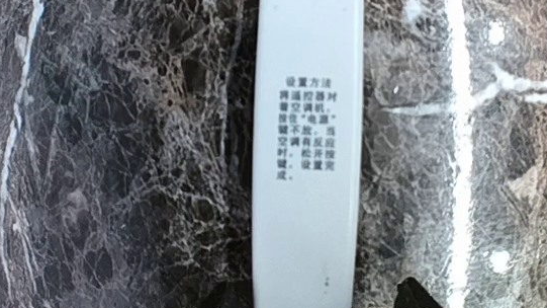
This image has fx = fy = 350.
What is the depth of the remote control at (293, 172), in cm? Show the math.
True span ≈ 2.8 cm
Opposite edges: (253, 172), (359, 174)
Apparent span = sqrt((359 - 253)^2 + (174 - 172)^2) = 106 px
Distance from the camera = focal length * true span / apparent span = 350 * 2.8 / 106 = 9.2 cm
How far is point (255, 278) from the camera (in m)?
0.089
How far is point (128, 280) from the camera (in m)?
0.113
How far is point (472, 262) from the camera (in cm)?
11.3
